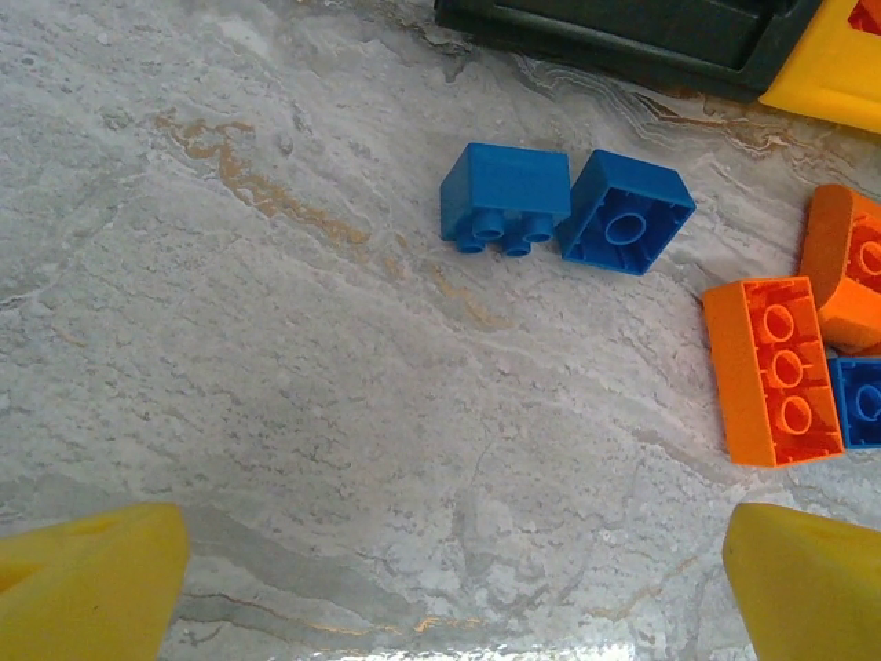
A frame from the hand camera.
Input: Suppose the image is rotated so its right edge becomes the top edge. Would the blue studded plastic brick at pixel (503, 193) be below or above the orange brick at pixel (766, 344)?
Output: Below.
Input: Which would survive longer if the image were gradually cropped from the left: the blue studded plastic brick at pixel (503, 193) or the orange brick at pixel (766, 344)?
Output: The orange brick.
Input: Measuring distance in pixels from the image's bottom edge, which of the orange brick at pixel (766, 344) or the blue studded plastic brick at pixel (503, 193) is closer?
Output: The orange brick.
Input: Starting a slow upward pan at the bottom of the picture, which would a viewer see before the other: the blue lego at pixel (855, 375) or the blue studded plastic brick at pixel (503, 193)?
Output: The blue lego.
